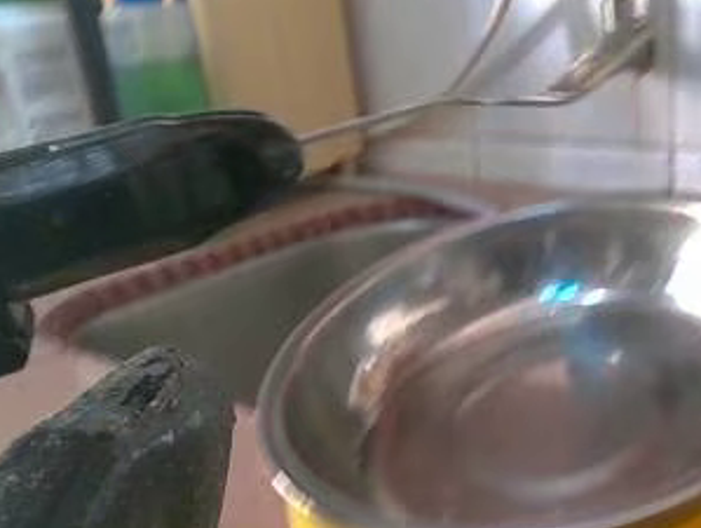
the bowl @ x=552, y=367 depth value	26.3 cm.
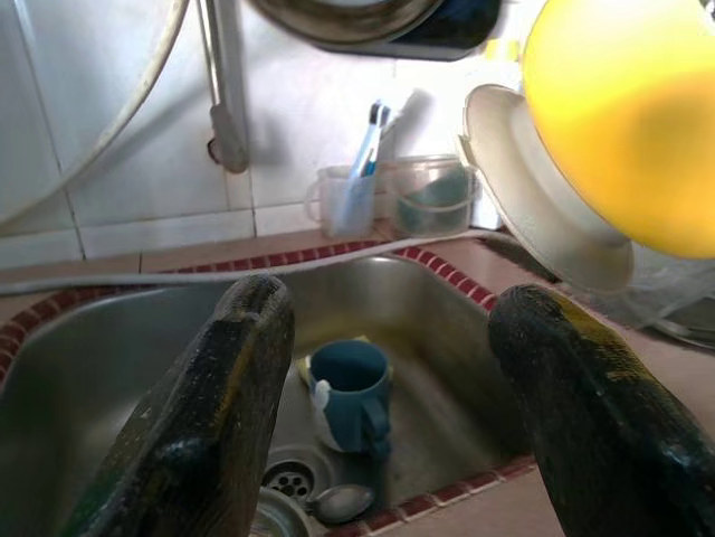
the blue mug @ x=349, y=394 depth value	40.4 cm.
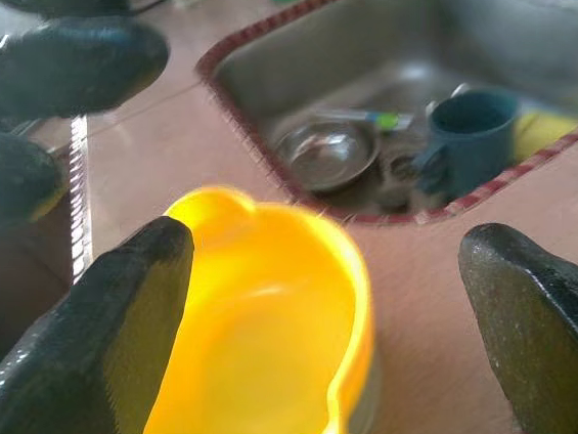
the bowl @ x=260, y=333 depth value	19.4 cm.
